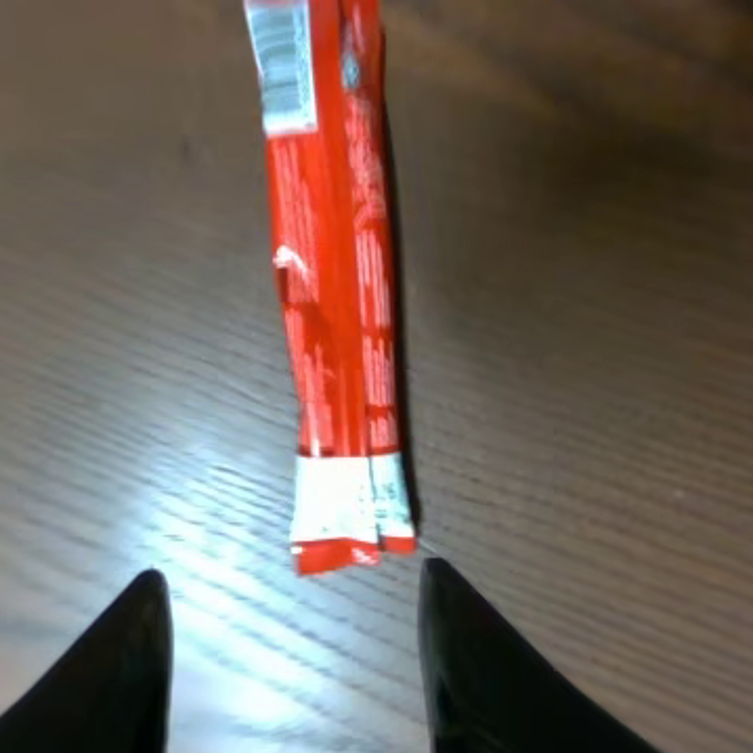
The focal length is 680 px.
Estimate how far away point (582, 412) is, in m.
0.175
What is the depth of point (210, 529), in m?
0.201
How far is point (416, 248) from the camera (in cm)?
17.7
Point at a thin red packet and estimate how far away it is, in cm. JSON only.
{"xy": [315, 34], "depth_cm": 16.9}
